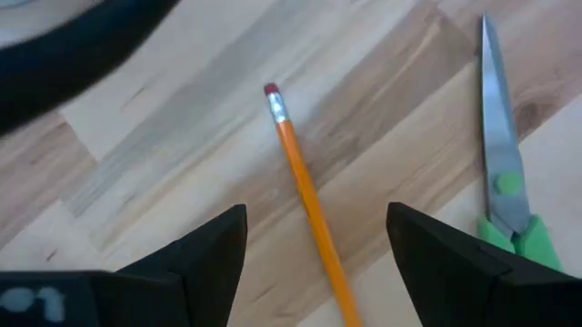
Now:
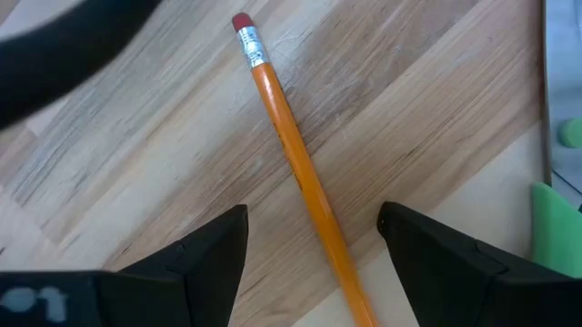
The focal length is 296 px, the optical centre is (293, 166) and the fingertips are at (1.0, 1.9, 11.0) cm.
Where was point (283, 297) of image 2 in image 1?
[287, 302]
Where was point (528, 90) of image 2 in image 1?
[474, 151]
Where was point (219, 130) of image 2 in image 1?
[247, 165]
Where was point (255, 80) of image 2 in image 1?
[278, 131]
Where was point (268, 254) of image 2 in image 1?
[277, 267]
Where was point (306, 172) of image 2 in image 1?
[313, 202]
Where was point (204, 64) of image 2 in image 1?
[240, 116]
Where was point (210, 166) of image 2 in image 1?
[237, 194]
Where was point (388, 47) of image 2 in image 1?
[376, 114]
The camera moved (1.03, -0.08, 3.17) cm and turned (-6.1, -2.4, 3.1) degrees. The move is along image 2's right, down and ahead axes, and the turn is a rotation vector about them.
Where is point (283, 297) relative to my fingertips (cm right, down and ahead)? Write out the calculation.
In image 1: (287, 302)
Lens distortion: small
With the camera's turn undone = (287, 302) rotated by (6.1, 2.4, -3.1) degrees = (306, 265)
Disparity in y = 265 − 297 = -32 px
Pixels from centre = 265 − 166 = 99 px
Depth = (focal length × move down − pixels from centre × move ahead) / disparity = (296 × (-0.08) − 99 × 3.17) / (-32) = (-23.68 − 313.83) / (-32) = -337.51 / (-32) = 10.5 cm
Right of the camera = (x − centre x) × depth / focal length = (283 − 293) × 10.5 / 296 = -0.4 cm
Down from the camera = (y − centre y) × depth / focal length = (297 − 166) × 10.5 / 296 = 4.6 cm
From the fingertips = (right, down, depth) − fingertips = (-0.4, 4.6, 10.5) − (1.0, 1.9, 11.0) = (-1.4, 2.7, -0.5) cm
Is that point where the fingertips would close? no
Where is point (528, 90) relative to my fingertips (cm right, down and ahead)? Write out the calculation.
In image 1: (474, 151)
Lens distortion: small
With the camera's turn undone = (474, 151) rotated by (6.1, 2.4, -3.1) degrees = (492, 108)
Disparity in x = 492 − 528 = -36 px
Pixels from centre = 492 − 293 = 199 px
Depth = (focal length × move right − pixels from centre × move ahead) / disparity = (296 × 1.03 − 199 × 3.17) / (-36) = (304.88 − 630.83) / (-36) = -325.95 / (-36) = 9.1 cm
Right of the camera = (x − centre x) × depth / focal length = (528 − 293) × 9.1 / 296 = 7.2 cm
Down from the camera = (y − centre y) × depth / focal length = (90 − 166) × 9.1 / 296 = -2.3 cm
From the fingertips = (right, down, depth) − fingertips = (7.2, -2.3, 9.1) − (1.0, 1.9, 11.0) = (6.2, -4.2, -1.9) cm
Is that point where the fingertips would close? no
